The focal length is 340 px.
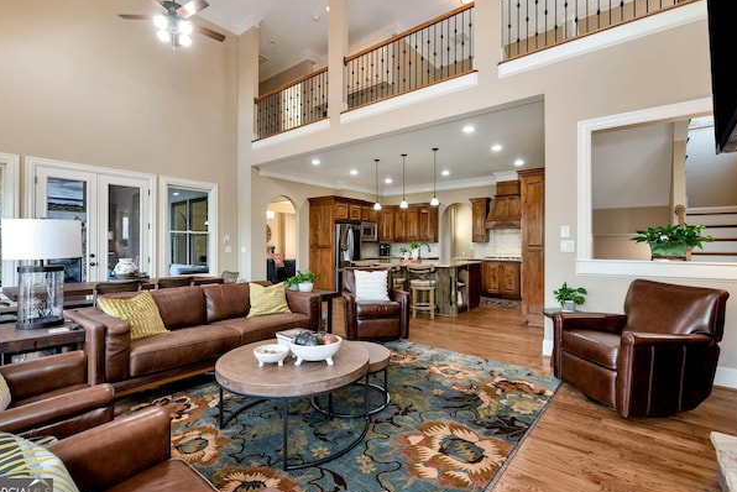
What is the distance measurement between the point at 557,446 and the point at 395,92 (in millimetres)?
7175

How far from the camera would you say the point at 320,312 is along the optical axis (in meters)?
4.04

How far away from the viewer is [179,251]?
6164mm

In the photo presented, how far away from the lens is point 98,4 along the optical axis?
5.01 metres

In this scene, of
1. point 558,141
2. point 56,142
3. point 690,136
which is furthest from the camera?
point 690,136

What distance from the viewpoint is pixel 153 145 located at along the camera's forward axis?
570 cm

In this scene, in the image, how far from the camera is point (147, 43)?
18.3ft

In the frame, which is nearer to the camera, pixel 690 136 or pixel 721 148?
pixel 721 148

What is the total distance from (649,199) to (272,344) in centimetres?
619

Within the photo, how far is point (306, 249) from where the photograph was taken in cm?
834

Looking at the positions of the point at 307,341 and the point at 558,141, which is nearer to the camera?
the point at 307,341

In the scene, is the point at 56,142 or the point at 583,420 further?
the point at 56,142

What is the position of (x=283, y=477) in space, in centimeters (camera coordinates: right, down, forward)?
(-45, 123, 184)

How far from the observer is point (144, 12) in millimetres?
5492

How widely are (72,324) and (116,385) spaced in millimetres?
636

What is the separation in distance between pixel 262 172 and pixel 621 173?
6295 mm

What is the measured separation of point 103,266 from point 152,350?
3397 millimetres

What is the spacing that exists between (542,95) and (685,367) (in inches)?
109

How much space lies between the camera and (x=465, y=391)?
292 centimetres

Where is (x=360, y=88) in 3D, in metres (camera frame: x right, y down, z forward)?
(-0.17, -3.28, 7.07)

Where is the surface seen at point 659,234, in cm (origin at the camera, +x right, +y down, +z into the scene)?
(275, -11, 322)

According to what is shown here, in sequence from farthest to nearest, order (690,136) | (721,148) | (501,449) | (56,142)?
(690,136) > (56,142) > (501,449) > (721,148)

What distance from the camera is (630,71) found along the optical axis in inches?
125
